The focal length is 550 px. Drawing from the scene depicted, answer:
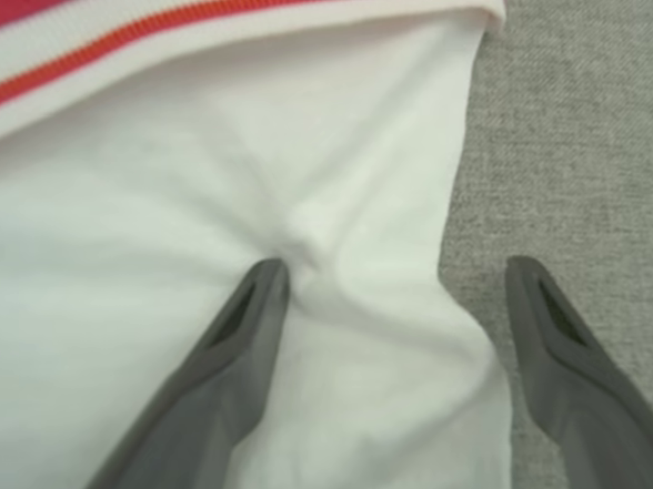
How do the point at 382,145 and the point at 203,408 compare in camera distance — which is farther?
the point at 382,145

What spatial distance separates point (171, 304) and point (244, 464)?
0.090ft

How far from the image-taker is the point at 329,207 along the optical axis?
9.6 cm

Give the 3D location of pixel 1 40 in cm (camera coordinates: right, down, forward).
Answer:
(-4.9, -3.1, 8.6)

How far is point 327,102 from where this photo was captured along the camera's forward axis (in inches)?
3.91

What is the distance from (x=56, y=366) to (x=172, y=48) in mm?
52

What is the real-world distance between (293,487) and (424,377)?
26 millimetres

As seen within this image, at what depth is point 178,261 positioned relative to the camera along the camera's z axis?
3.66 inches

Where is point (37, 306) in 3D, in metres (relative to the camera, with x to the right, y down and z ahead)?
(-0.044, 0.009, 0.087)

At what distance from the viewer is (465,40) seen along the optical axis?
4.36 inches

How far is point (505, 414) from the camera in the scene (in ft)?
0.305

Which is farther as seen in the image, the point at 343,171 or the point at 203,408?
the point at 343,171

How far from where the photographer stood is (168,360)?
0.292 ft

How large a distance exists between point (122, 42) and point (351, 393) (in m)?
0.067

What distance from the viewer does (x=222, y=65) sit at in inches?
3.77

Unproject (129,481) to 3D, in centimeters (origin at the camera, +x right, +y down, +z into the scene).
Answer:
(-2.2, 2.7, 6.4)

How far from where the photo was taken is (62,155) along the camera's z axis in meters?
0.090

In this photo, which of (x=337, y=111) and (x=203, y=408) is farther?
(x=337, y=111)

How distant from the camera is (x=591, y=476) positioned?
66 millimetres

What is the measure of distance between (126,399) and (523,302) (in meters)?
0.064

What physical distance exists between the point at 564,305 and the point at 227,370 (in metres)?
0.053
